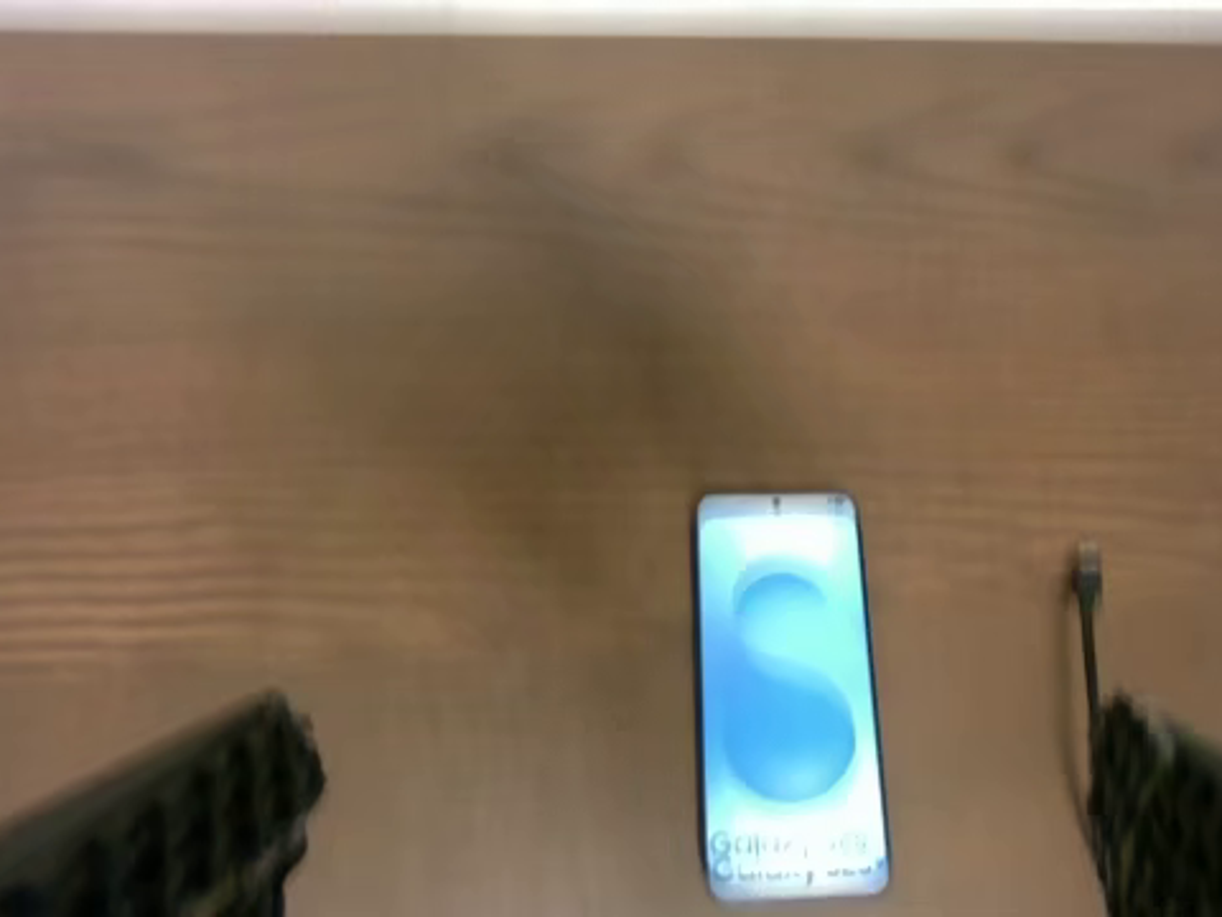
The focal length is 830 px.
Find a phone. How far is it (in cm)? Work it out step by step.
Location: (793, 785)
Edge pixels: (699, 699), (874, 691)
Size in the image = √((874 − 699)² + (699 − 691)²) = 175 px
Real size ≈ 7.4 cm
Distance from the camera = focal length × real size ÷ size in the image = 830 × 7.4 ÷ 175 = 35.1 cm
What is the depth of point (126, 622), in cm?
33.9
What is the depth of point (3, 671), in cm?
32.9
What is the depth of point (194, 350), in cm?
38.1
